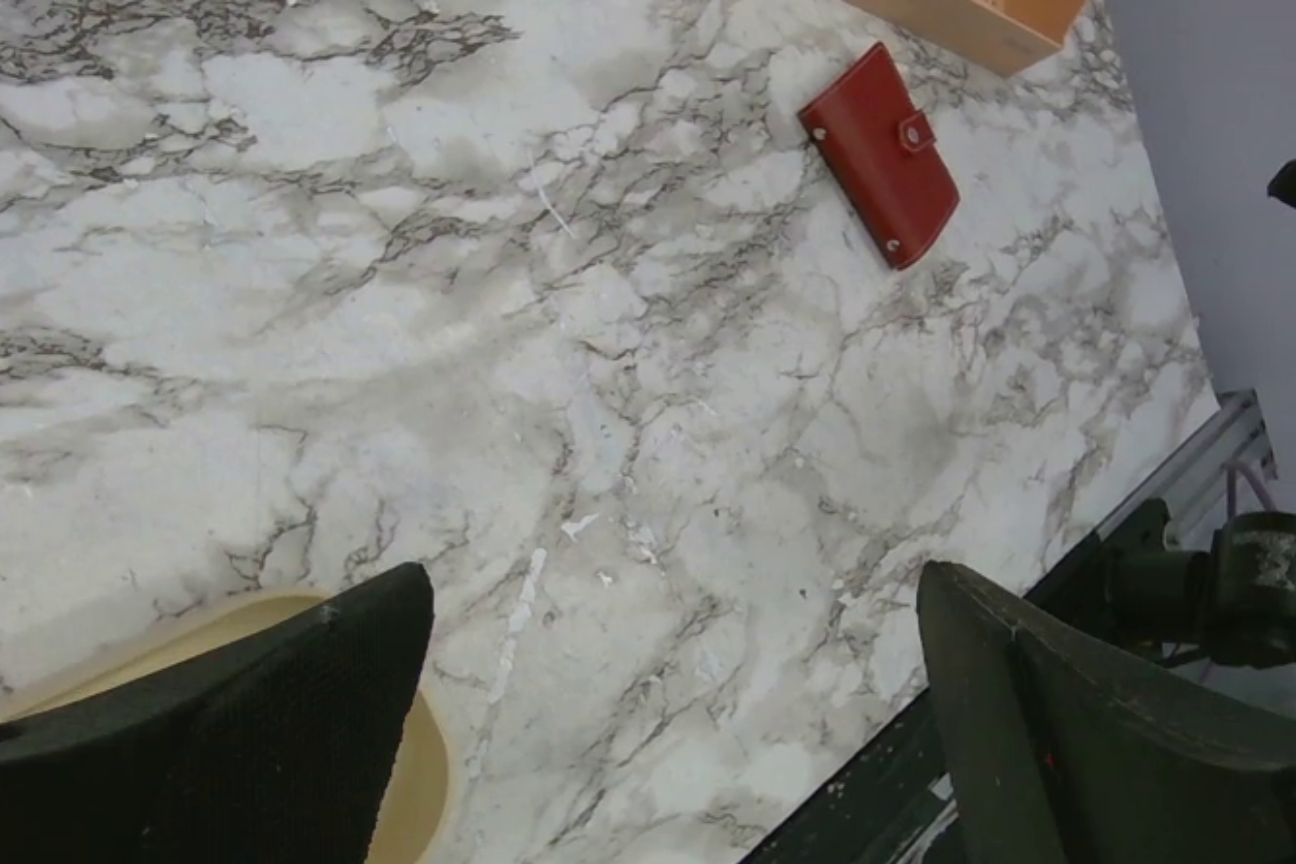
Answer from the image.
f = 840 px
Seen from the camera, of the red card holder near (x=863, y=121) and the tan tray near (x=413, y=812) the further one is the red card holder.
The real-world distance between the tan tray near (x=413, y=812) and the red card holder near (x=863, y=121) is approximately 39.7 cm.
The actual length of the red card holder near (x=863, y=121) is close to 10.4 cm.
